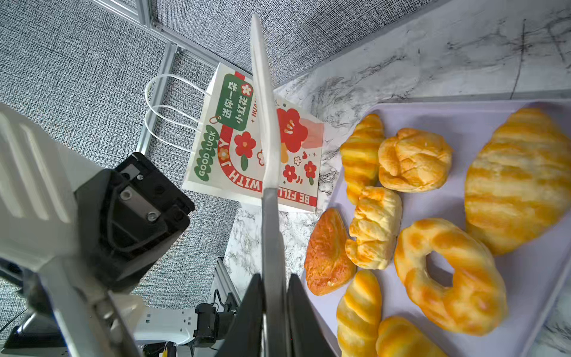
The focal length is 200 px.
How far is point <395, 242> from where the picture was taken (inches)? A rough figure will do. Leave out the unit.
11
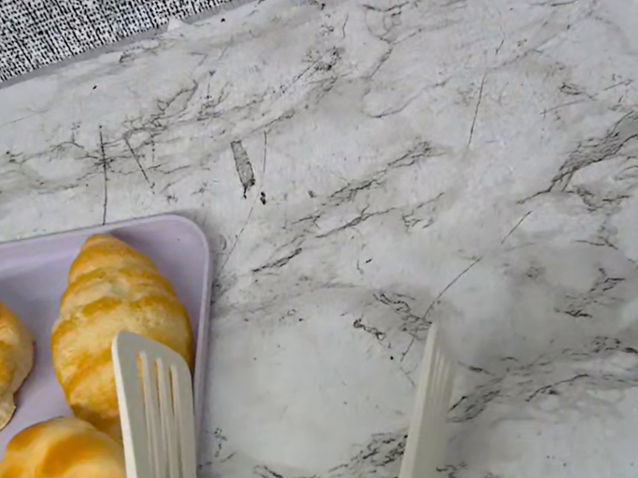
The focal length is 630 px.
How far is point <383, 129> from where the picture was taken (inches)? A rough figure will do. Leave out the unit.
15
